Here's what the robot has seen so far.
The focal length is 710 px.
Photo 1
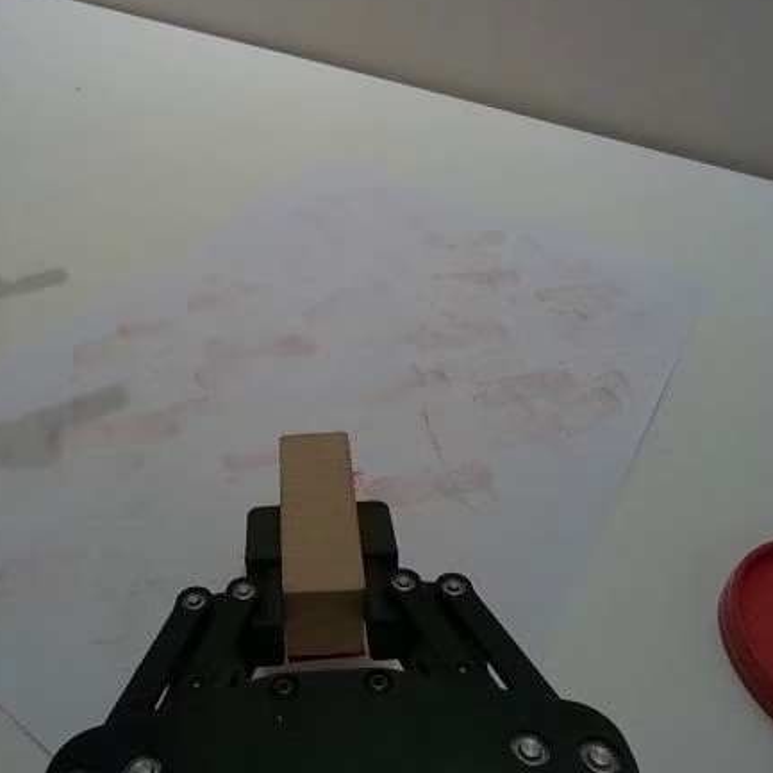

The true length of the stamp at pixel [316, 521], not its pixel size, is 5 cm.
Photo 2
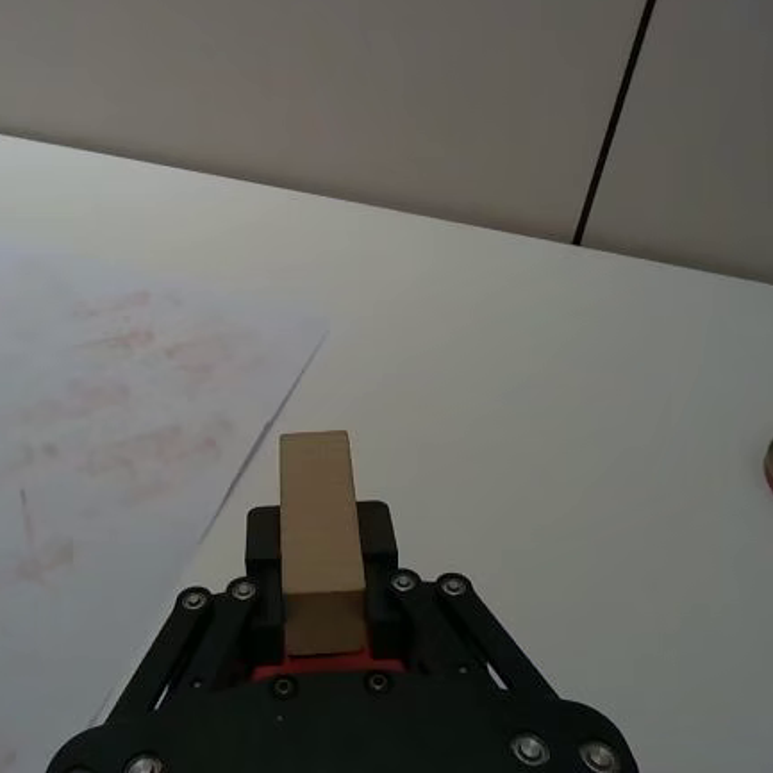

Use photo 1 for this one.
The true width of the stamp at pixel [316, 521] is 2 cm.
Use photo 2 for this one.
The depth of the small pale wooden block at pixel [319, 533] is 16 cm.
